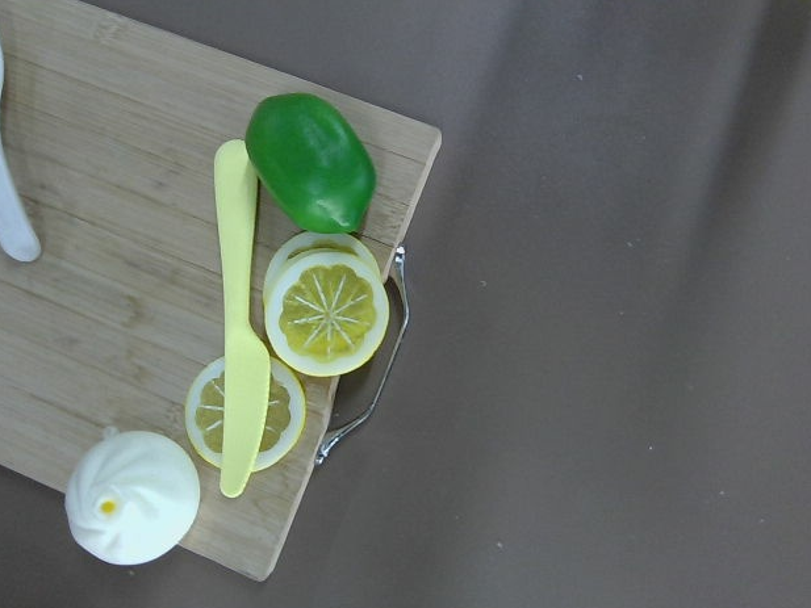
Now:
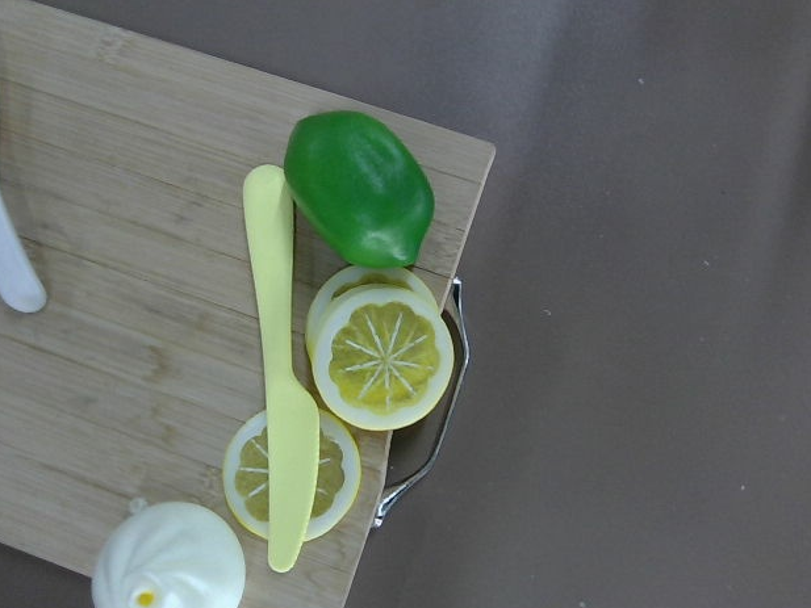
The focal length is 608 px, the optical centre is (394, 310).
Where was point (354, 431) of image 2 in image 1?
[301, 377]
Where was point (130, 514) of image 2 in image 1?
[102, 439]
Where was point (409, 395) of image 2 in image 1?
[348, 347]
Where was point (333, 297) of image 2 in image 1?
[287, 259]
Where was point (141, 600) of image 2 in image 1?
[104, 508]
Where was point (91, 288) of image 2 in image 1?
[79, 243]
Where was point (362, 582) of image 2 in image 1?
[304, 513]
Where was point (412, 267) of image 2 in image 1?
[358, 235]
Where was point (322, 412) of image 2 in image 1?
[273, 360]
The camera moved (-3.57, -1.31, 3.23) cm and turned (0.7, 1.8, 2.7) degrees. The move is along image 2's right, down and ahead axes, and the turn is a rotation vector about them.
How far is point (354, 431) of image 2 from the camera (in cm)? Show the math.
Same point in image 1: (301, 377)
Lens distortion: small
Without the rotation = (301, 377) rotated by (-0.7, -1.8, -2.7) degrees = (285, 390)
Parallax in x = 285 − 354 = -69 px
Pixels from centre = 285 − 394 = -109 px
Depth = (focal length × move right − pixels from centre × move ahead) / parallax = (608 × (-3.57) − (-109) × 3.23) / (-69) = (-2170.56 − (-352.07)) / (-69) = -1818.49 / (-69) = 26.4 cm
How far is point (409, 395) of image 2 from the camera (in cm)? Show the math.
Same point in image 1: (348, 347)
Lens distortion: small
Without the rotation = (348, 347) rotated by (-0.7, -1.8, -2.7) degrees = (331, 357)
Parallax in x = 331 − 409 = -78 px
Pixels from centre = 331 − 394 = -63 px
Depth = (focal length × move right − pixels from centre × move ahead) / parallax = (608 × (-3.57) − (-63) × 3.23) / (-78) = (-2170.56 − (-203.49)) / (-78) = -1967.07 / (-78) = 25.2 cm
